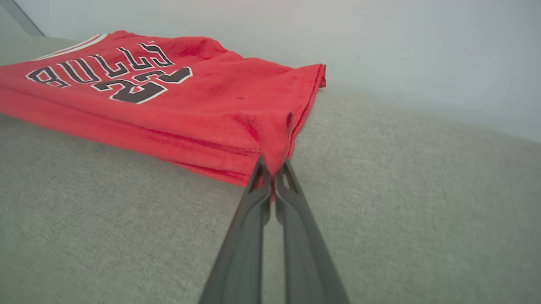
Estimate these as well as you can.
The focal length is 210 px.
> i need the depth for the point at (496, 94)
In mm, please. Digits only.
318
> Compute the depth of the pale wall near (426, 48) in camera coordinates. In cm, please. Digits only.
30.7
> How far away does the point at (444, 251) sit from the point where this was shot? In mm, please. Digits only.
151
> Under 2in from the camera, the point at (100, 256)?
No.
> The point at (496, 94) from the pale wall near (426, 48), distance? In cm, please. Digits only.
14.2
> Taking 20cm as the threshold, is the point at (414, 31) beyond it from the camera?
Yes.
